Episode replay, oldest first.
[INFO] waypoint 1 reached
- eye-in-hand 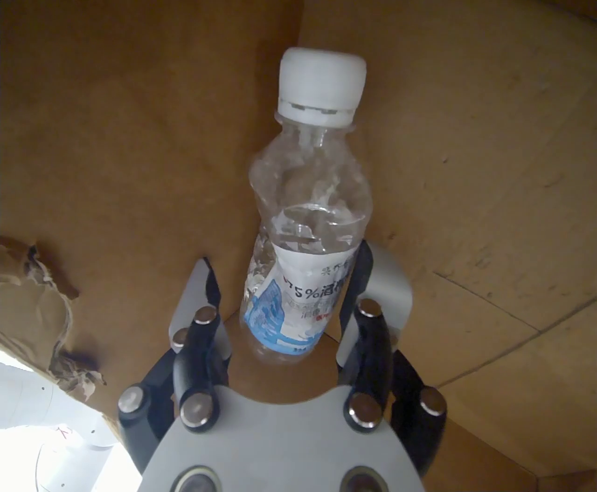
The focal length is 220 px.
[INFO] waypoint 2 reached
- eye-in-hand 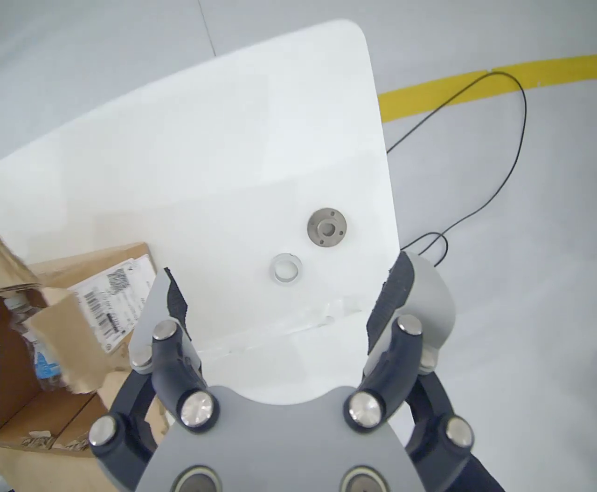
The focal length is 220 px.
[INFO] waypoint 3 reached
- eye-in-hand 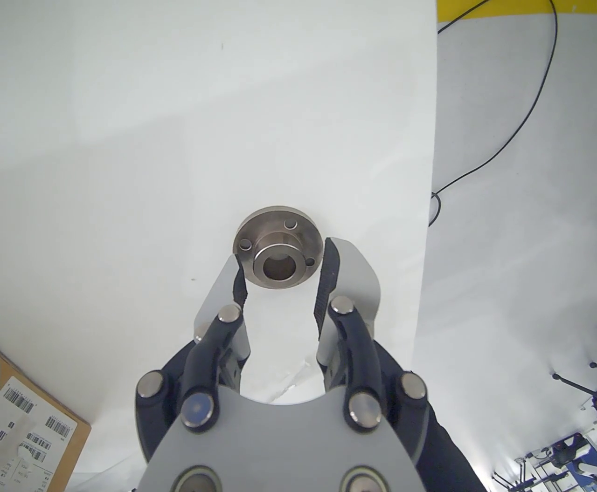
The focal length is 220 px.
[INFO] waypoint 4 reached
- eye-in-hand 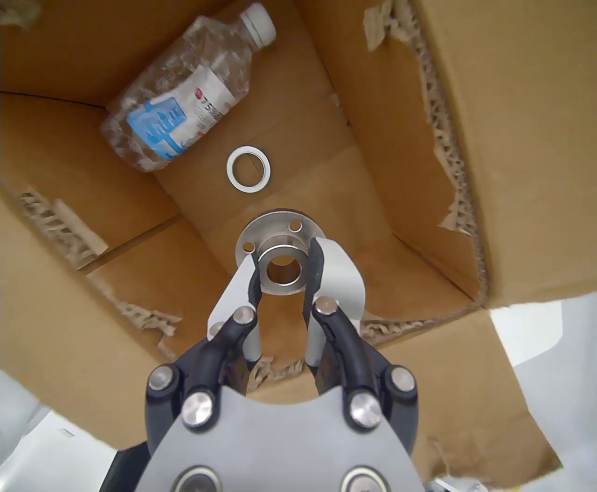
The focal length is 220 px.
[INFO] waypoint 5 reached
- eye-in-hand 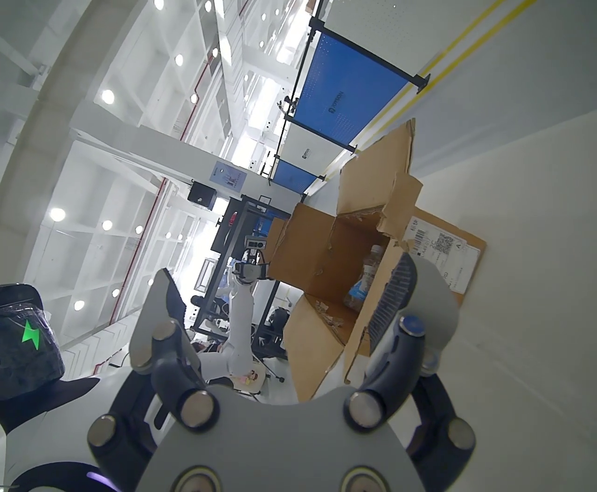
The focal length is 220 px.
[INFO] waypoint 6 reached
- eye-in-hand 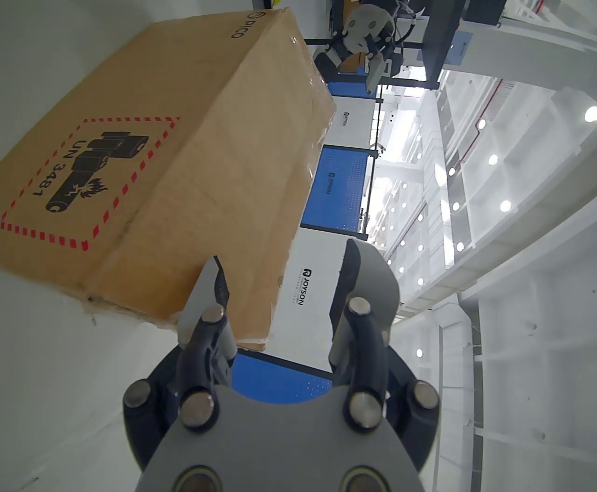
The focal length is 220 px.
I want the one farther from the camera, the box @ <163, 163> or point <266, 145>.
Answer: Point <266, 145>
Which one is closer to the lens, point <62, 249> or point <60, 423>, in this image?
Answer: Point <62, 249>
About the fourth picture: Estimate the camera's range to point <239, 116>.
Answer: 24.0 cm
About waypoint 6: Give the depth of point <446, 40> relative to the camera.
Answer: 57.4 cm
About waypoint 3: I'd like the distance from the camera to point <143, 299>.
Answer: 16.0 cm
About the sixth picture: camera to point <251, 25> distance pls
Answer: 19.3 cm
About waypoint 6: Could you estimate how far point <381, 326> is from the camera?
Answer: 7.8 cm
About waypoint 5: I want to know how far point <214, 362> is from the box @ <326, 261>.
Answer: 50.2 cm
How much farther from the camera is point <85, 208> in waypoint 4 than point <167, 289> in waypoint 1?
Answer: 5.6 cm
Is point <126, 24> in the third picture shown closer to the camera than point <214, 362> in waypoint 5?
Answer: Yes
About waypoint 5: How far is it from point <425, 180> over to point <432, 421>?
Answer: 61.2 cm
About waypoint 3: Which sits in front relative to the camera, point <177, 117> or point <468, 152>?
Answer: Point <177, 117>
